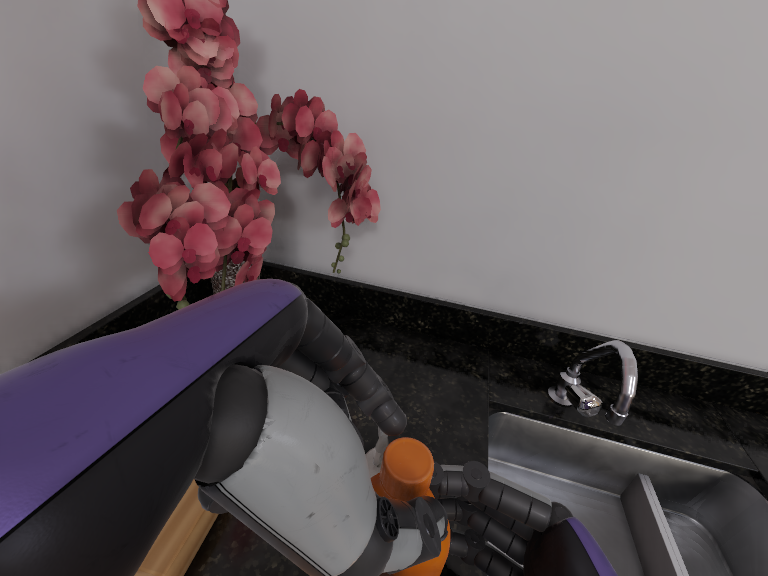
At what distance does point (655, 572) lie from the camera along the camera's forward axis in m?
0.552

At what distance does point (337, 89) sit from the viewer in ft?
2.037

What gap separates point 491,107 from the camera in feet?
1.883

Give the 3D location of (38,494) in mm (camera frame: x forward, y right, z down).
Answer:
(65, -64, 38)

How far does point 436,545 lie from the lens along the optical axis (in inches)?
7.60

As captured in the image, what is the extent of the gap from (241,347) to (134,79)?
0.681m

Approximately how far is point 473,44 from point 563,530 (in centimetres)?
63.2

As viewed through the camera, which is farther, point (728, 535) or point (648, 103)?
point (728, 535)

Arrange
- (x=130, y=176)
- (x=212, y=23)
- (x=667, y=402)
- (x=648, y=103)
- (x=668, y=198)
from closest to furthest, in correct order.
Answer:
(x=212, y=23) < (x=648, y=103) < (x=668, y=198) < (x=130, y=176) < (x=667, y=402)

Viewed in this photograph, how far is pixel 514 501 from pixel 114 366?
1.164 ft

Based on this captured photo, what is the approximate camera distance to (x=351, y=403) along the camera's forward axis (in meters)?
0.616

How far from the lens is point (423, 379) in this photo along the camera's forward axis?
2.239ft

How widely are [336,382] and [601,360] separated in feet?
2.181

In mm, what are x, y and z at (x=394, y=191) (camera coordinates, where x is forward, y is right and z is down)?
(683, 20, -188)

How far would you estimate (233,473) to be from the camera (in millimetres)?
112

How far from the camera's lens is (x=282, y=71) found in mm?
630

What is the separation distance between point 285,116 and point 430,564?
54.5 centimetres

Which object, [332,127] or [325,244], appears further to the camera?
[325,244]

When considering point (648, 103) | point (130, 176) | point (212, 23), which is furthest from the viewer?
point (130, 176)

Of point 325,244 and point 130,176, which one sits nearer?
point 130,176

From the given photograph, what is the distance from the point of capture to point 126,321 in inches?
25.24

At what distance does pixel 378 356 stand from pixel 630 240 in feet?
1.674

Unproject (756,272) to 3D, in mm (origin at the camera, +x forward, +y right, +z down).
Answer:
(590, 626, -26)
